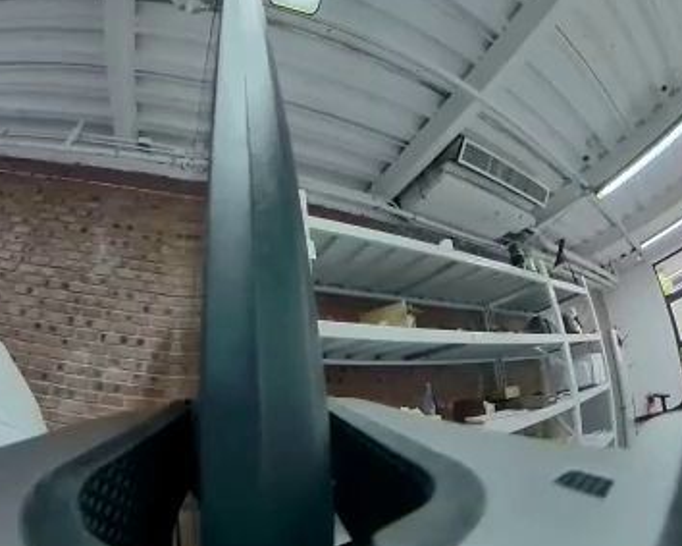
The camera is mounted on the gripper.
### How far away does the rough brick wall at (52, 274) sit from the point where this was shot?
Its depth is about 3.3 feet.

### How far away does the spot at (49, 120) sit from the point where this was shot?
Its depth is about 4.0 feet.

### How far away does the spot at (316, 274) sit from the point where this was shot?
Its depth is about 5.3 feet.

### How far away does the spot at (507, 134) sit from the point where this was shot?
Its depth is about 7.1 feet.

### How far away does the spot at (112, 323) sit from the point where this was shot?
Its depth is about 3.7 feet.

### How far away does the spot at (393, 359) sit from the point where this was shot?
Its depth is about 6.0 feet.

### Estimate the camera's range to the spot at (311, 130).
It's roughly 6.3 feet from the lens.

